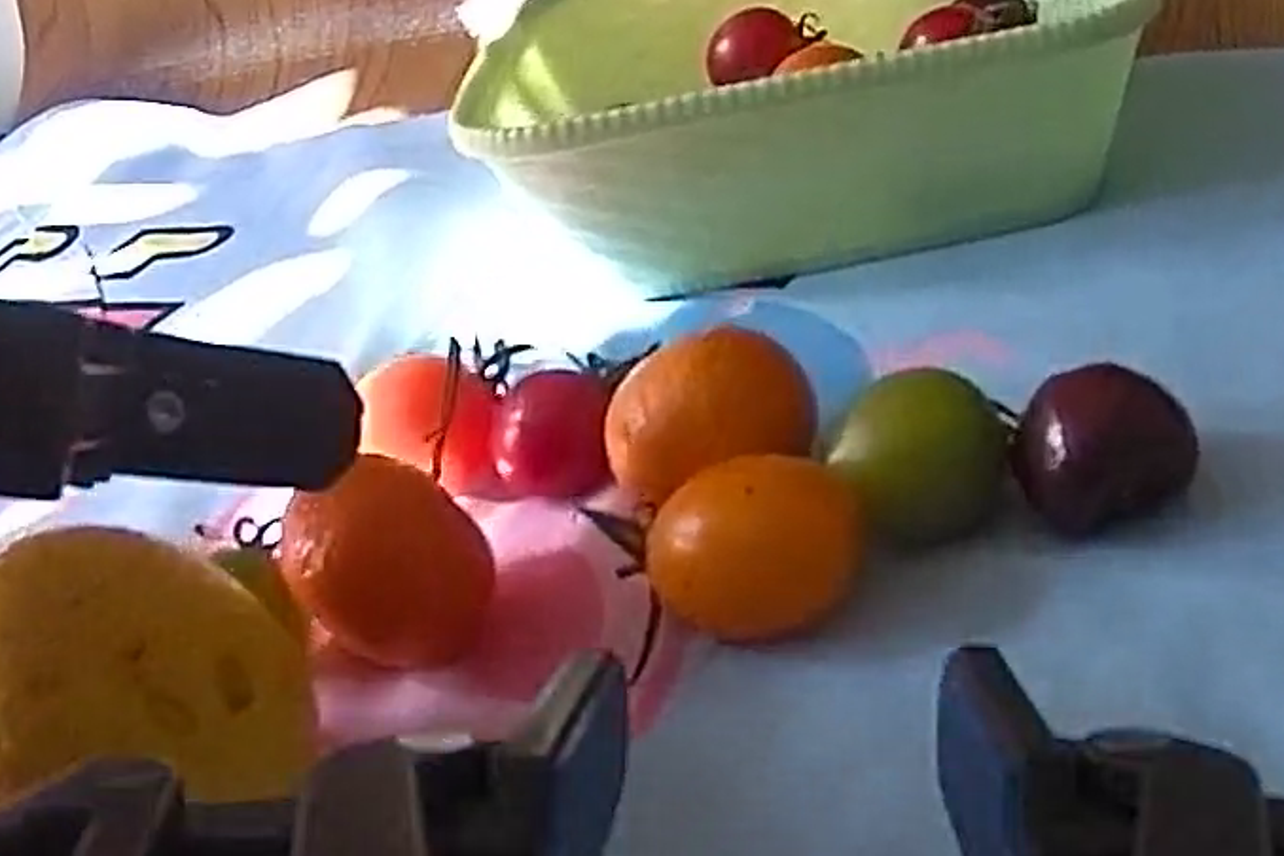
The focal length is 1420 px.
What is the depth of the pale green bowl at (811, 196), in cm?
32.3
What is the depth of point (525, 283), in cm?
36.5
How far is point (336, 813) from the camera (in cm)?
8.4
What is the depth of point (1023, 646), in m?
0.213
